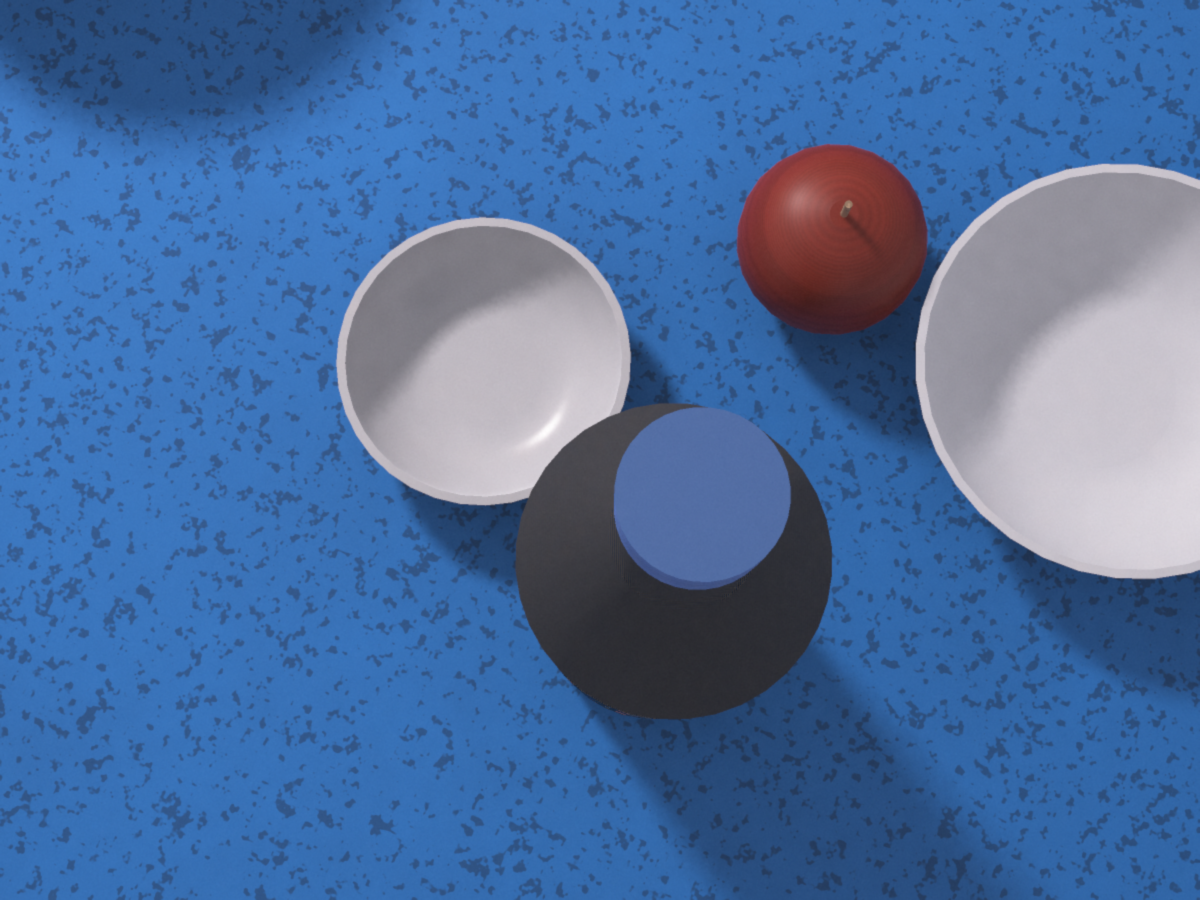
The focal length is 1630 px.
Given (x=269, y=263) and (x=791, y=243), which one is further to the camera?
(x=269, y=263)

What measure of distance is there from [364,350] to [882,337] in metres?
0.19

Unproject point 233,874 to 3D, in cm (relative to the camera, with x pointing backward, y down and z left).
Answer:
(-56.0, 14.6, 12.6)

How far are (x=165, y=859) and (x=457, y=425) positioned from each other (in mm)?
180

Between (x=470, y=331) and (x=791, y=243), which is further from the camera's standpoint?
(x=470, y=331)

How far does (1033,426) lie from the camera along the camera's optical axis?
0.58 meters

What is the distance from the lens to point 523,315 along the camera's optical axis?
58.7 centimetres

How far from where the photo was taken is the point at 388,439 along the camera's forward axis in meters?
0.57

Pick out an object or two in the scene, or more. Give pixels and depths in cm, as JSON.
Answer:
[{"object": "bowl", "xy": [480, 358], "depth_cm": 58.5}]

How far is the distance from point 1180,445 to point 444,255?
0.27 meters

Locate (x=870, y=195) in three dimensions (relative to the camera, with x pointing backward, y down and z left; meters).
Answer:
(-0.537, -0.084, -0.089)

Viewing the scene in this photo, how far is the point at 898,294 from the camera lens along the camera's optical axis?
54.9 cm

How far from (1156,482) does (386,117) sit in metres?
0.31

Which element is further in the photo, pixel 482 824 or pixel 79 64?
pixel 79 64

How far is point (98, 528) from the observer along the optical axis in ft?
1.90

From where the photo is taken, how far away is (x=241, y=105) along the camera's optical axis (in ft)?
1.98

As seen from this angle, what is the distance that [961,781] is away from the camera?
22.22 inches

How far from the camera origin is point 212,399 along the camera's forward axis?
58.7cm
